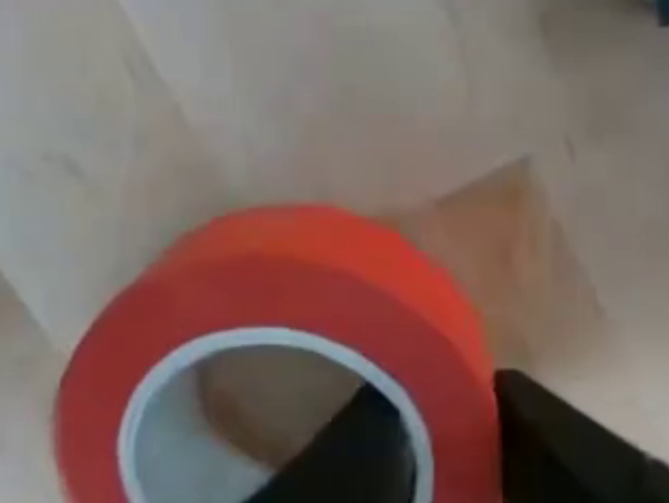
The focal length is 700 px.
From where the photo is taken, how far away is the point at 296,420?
4.80 inches

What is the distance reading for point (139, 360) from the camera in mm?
92

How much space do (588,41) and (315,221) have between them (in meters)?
0.046

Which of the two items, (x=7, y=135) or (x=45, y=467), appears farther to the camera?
(x=45, y=467)

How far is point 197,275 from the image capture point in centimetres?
8.7

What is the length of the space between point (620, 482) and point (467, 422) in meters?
0.026

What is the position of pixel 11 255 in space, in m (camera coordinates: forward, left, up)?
(0.129, 0.057, -0.001)

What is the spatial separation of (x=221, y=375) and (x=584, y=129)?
7.2cm

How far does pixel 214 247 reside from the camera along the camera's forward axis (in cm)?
9.3

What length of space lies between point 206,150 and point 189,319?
3.5cm

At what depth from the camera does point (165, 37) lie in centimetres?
11.0

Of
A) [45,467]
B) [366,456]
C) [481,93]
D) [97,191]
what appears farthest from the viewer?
[45,467]

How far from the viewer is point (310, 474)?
7.0 cm

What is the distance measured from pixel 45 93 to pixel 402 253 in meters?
0.064

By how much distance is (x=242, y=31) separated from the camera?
4.20 inches

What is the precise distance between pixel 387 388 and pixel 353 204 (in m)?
0.033

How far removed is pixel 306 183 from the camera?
0.111 metres

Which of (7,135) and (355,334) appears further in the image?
(7,135)

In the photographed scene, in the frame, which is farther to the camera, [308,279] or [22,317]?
[22,317]

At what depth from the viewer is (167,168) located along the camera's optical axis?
0.382 ft

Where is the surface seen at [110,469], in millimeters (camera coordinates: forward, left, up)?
(98, 31, -30)

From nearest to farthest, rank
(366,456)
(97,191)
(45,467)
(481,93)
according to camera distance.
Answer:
(366,456), (481,93), (97,191), (45,467)

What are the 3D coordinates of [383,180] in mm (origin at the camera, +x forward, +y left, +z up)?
(108, -8, 11)
